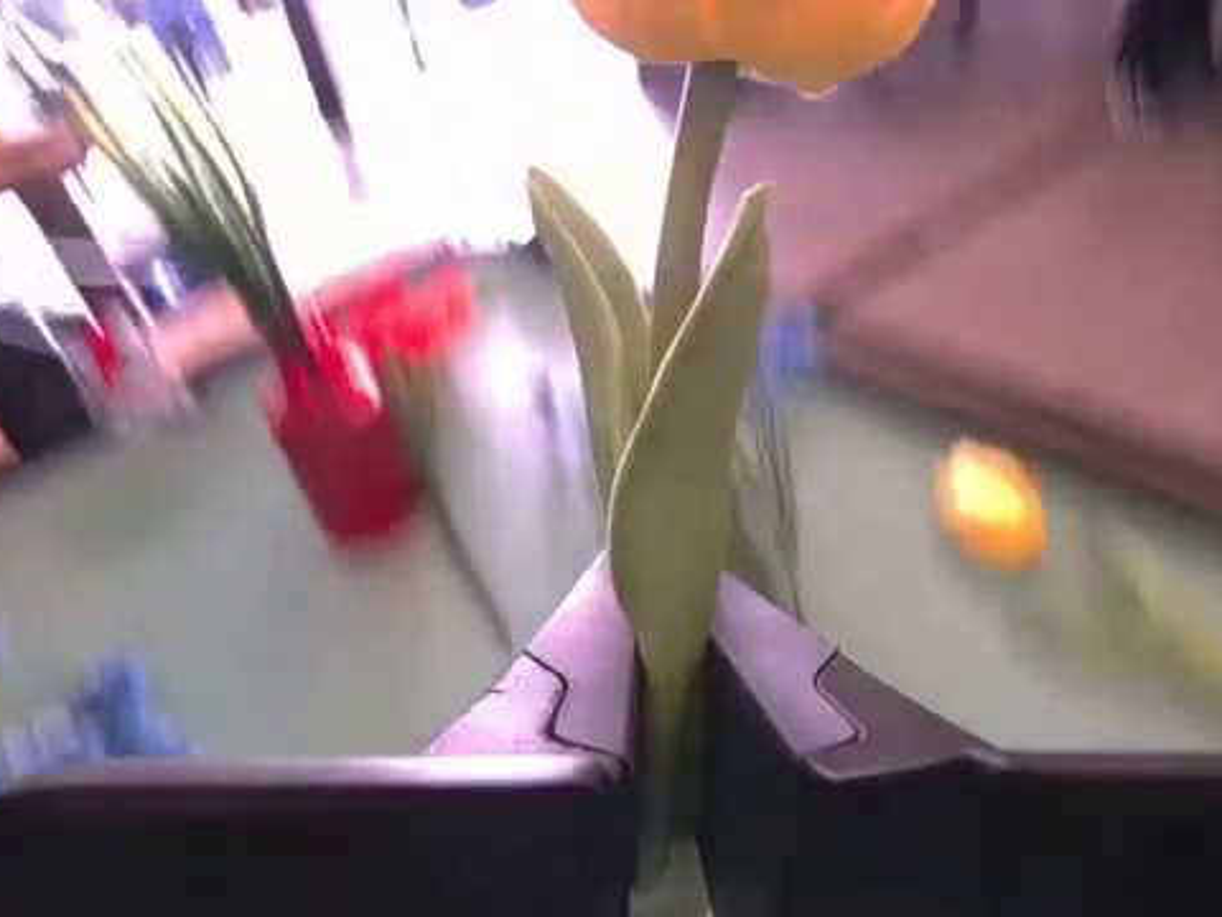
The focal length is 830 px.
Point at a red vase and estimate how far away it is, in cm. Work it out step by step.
Position in the image: (334, 431)
Edges: (289, 465), (391, 418)
Apparent size = √((391 - 289)² + (465 - 418)²) = 112 px
Actual size ≈ 5.6 cm
Depth = focal length × actual size / apparent size = 830 × 5.6 / 112 = 41.5 cm
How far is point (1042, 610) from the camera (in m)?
0.343
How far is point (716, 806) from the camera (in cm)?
7.9
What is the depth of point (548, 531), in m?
0.435
